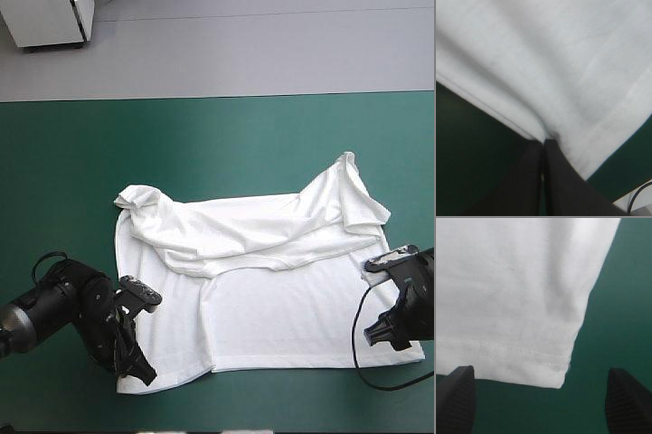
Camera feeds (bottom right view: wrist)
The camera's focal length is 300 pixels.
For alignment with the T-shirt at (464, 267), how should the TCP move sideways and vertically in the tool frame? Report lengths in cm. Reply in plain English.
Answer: The horizontal and vertical correction to target the T-shirt at (464, 267) is 3.8 centimeters left and 3.9 centimeters up.
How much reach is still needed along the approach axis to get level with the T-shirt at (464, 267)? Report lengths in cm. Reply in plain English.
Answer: The fingertips would come level with the T-shirt at (464, 267) after a forward move of 4.6 centimeters.
